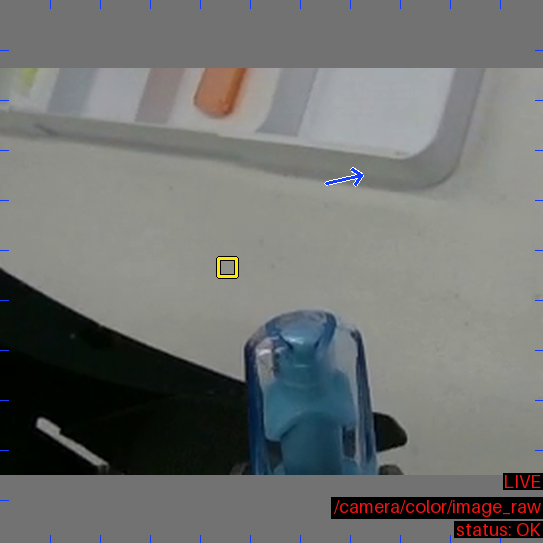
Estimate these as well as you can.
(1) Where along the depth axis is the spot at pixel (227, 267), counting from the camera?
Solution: about 49.9 centimetres
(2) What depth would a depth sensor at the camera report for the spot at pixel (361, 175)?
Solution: about 45.9 centimetres
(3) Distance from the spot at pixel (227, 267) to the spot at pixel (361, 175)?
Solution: about 10.4 centimetres
